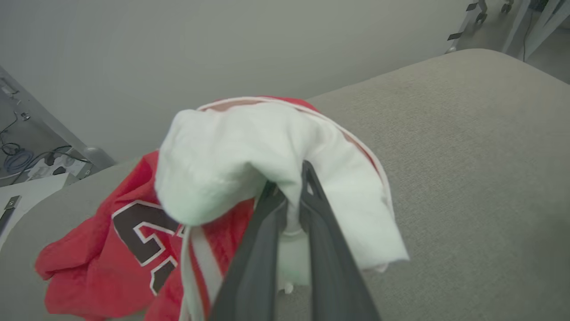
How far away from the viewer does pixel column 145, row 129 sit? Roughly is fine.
roughly 55 cm
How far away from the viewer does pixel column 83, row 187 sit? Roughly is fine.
roughly 33 cm
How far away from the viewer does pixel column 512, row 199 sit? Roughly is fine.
roughly 26 cm
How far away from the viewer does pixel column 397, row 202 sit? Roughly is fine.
roughly 26 cm
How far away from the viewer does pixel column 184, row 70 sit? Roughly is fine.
roughly 48 cm
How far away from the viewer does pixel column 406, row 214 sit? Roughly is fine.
roughly 25 cm
